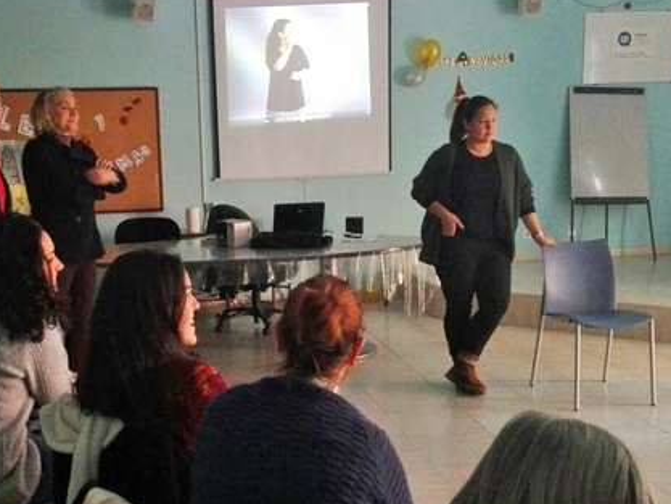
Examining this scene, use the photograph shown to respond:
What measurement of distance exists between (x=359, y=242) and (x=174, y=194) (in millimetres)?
2129

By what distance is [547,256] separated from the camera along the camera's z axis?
414 cm

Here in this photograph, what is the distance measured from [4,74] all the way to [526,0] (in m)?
3.93

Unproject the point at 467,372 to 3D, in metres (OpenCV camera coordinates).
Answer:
(0.63, 0.58, 4.19)

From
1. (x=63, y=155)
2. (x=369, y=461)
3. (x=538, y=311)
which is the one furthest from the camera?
(x=538, y=311)

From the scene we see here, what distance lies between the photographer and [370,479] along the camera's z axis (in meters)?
1.38

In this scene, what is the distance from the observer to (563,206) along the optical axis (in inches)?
281

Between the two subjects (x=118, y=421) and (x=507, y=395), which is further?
(x=507, y=395)

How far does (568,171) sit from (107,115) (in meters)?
3.66

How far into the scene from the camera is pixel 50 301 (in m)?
1.96

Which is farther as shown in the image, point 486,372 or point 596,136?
point 596,136

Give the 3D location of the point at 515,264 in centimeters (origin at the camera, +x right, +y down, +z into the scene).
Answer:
(145, 11, 708)

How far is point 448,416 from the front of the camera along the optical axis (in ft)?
12.6

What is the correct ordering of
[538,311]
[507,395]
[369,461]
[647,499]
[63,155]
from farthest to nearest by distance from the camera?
[538,311] → [507,395] → [63,155] → [369,461] → [647,499]

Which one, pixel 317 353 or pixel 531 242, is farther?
pixel 531 242

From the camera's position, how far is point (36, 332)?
6.33ft

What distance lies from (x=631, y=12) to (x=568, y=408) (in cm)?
421

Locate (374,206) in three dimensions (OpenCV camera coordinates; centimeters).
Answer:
(30, -35, 675)

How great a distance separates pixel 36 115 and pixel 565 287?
2556 millimetres

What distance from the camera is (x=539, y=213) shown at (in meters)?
7.13

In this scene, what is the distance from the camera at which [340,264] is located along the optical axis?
4637mm

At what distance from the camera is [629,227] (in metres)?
7.35

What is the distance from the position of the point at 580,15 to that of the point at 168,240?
390cm
